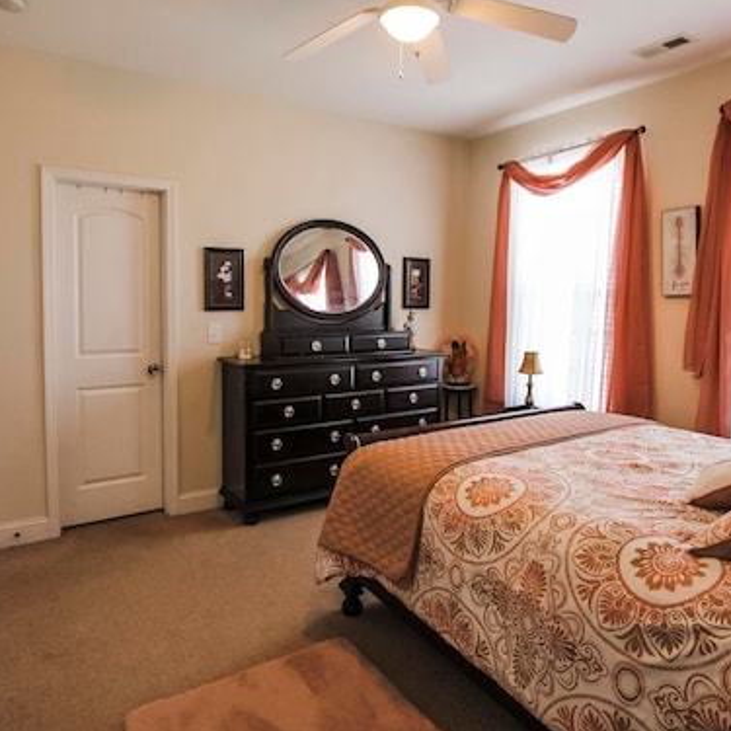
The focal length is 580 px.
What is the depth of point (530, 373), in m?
3.820
